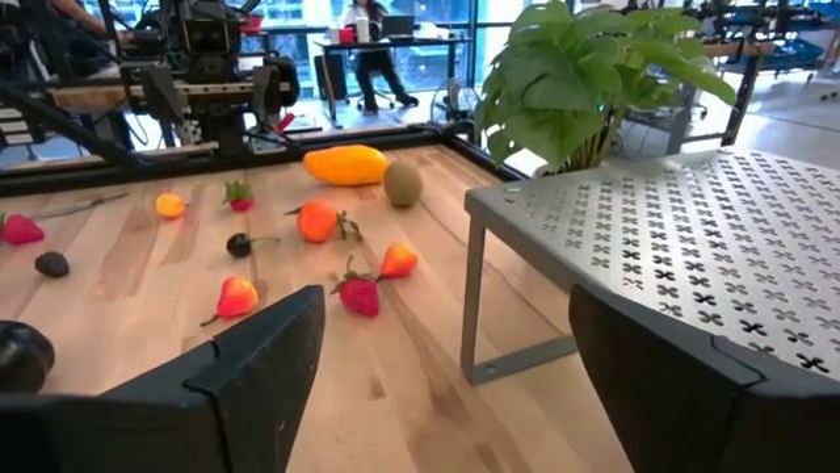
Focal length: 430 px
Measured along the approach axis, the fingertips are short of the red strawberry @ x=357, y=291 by 21 centimetres.
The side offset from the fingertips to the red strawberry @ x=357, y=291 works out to 6 centimetres left.
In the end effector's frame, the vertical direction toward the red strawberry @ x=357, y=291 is down.
